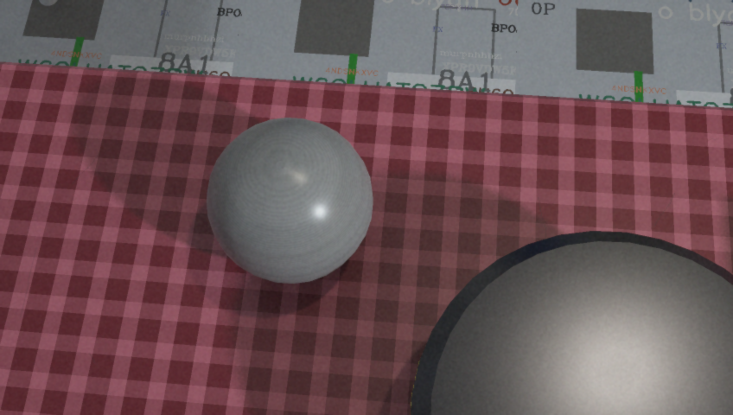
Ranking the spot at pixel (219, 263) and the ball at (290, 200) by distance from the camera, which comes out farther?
The spot at pixel (219, 263).
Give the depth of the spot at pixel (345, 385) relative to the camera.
The depth is 22.0 cm.
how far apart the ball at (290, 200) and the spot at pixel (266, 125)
It's about 2.1 cm.
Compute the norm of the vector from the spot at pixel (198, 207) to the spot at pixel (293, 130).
I'd say 4.7 cm.
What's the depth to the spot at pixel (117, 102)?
The depth is 25.2 cm.
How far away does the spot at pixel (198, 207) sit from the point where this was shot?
Roughly 23.9 cm.
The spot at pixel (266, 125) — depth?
Close to 20.9 cm.
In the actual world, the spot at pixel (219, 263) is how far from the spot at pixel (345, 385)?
It comes to 4.6 cm.
